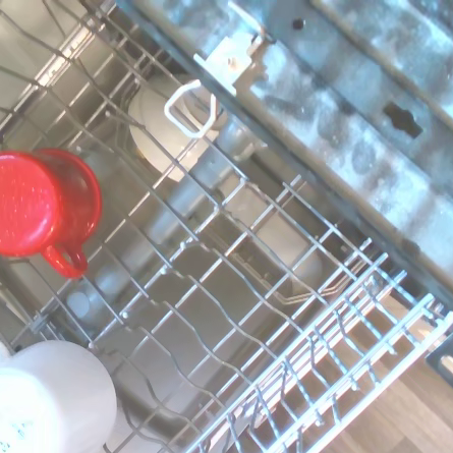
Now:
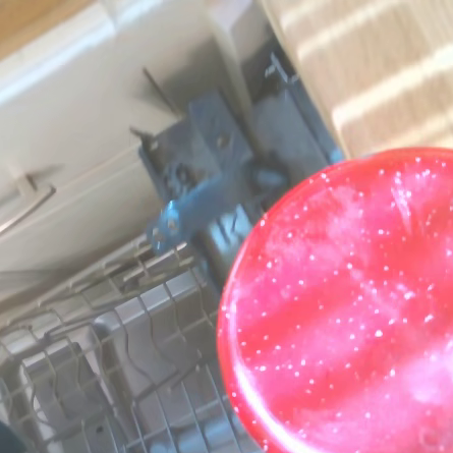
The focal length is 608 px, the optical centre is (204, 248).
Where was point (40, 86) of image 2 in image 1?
out of view
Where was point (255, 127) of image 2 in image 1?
out of view
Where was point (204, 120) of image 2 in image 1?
out of view
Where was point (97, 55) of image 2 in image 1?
out of view
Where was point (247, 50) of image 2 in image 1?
out of view
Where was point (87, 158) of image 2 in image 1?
out of view
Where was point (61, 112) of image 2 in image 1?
out of view
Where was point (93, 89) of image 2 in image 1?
out of view
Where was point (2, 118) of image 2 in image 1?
out of view
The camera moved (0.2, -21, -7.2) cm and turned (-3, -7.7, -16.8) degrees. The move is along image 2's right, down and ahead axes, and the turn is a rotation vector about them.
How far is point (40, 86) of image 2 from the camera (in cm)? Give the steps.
Same point in image 1: out of view, so can't triangulate
Estimated depth ≈ 34.9 cm
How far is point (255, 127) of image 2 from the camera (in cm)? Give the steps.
Same point in image 1: out of view, so can't triangulate
Estimated depth ≈ 36.3 cm
